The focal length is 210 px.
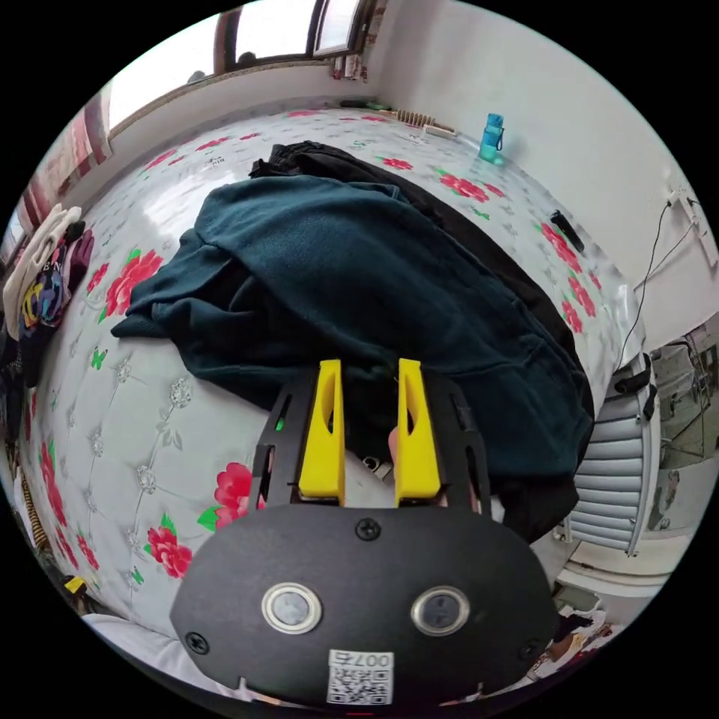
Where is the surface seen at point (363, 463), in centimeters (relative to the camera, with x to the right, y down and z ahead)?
(0.2, 8.8, 18.2)

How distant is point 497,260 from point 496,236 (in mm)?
118

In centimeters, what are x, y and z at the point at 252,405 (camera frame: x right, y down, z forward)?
(-11.0, 3.9, 19.3)

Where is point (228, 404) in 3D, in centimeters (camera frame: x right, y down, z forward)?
(-13.6, 3.8, 18.9)

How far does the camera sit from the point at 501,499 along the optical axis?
0.595ft

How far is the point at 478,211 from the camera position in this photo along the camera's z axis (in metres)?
0.368

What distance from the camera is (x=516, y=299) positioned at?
0.226 m

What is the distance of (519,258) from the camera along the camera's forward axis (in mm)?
334

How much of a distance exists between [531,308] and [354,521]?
0.330 meters

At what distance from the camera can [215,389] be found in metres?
0.191

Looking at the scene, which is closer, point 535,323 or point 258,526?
point 258,526

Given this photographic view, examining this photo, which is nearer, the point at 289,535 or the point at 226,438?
the point at 289,535

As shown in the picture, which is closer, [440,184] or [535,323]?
[535,323]

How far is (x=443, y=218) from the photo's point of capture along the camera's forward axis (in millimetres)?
310

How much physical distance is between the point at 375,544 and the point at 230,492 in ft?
0.644

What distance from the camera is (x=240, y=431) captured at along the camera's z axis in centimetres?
18.3

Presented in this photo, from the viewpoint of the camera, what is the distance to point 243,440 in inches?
7.13

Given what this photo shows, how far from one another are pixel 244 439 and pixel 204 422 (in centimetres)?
5.1

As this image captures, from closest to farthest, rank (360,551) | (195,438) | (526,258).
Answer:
(360,551)
(195,438)
(526,258)

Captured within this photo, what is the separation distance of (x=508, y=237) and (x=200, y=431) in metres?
0.648

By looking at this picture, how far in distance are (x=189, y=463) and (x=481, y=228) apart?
0.610 meters

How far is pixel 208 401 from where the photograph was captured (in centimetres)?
18.6

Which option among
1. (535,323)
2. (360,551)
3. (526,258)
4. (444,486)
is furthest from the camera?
(526,258)
